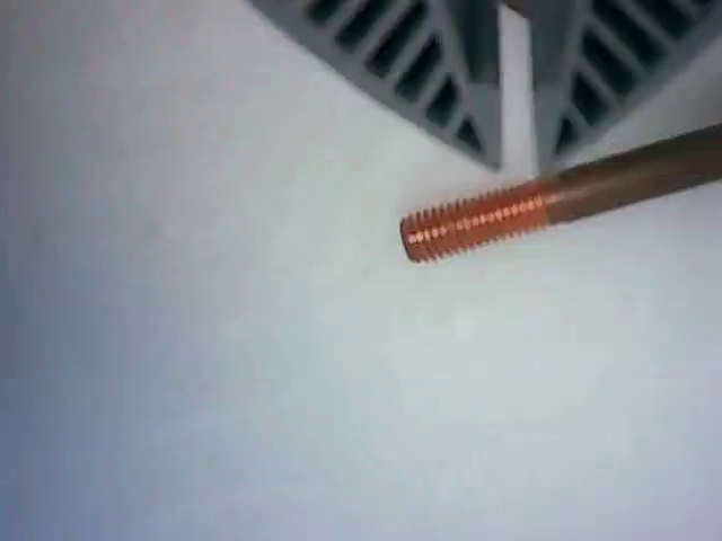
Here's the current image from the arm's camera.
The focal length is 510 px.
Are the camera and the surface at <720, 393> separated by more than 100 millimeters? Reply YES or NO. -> YES
